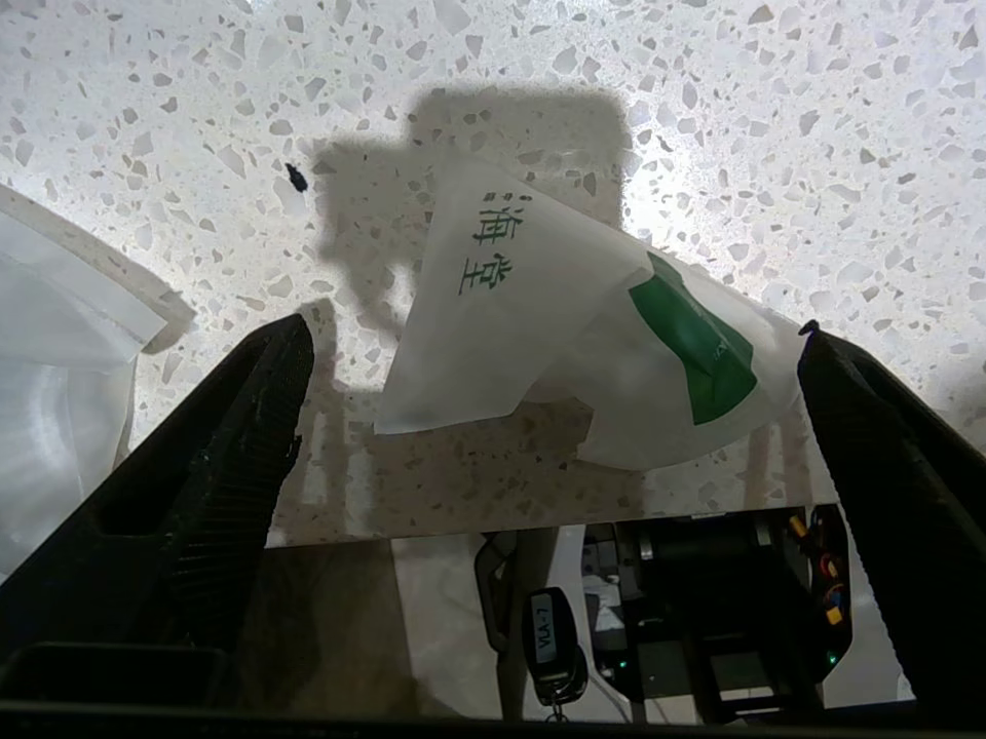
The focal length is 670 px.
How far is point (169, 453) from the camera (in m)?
0.090
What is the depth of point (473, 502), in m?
0.161
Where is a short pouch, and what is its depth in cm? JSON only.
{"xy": [564, 340], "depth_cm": 10.9}
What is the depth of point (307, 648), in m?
1.058
